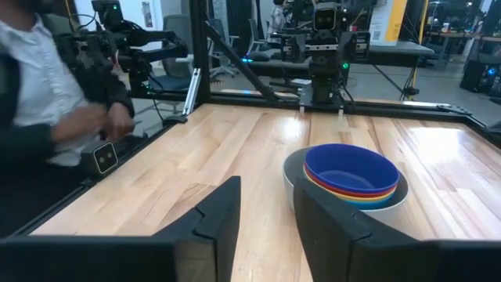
Input: Check the distance from my fingertips to the dark blue bowl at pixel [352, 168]. Give it in metres.
Output: 0.306 m.
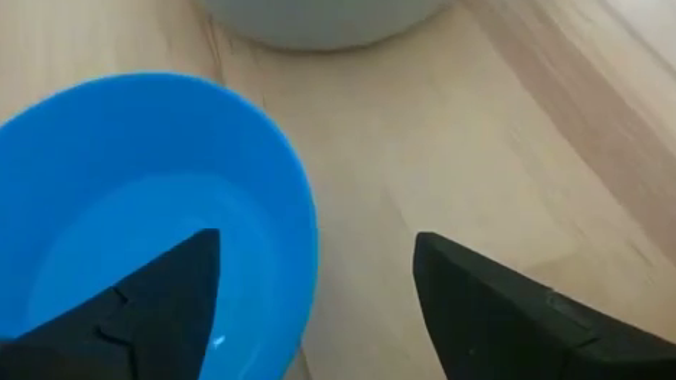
Input: Check the distance from my fingertips to the light blue bowl at pixel [143, 159]. Give it in metres.
Output: 0.092 m.
